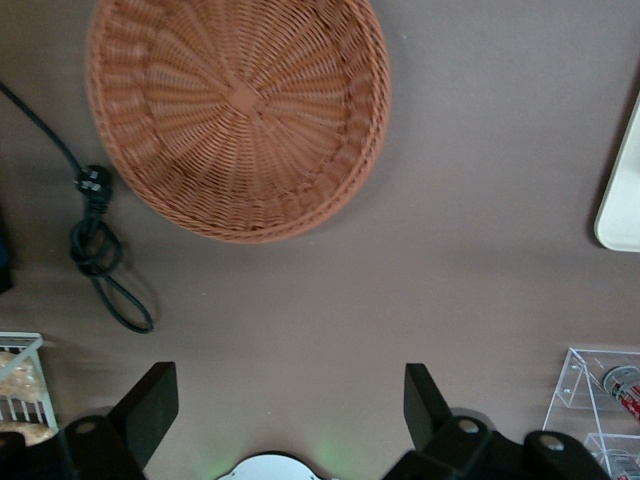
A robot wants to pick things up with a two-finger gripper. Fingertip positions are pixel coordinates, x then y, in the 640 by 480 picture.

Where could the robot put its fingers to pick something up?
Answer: [[69, 245], [128, 251]]

